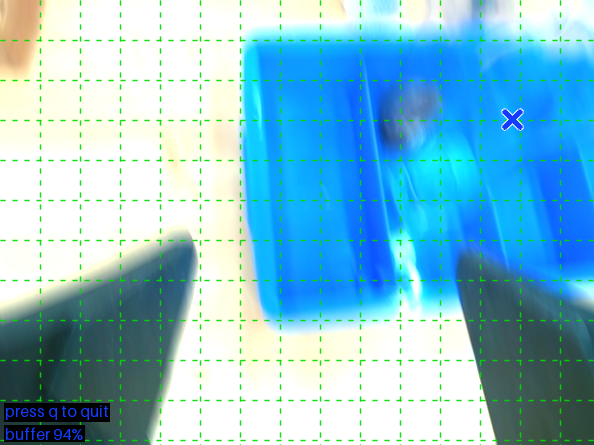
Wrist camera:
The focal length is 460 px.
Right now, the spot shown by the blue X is 0.120 meters from the gripper tips.
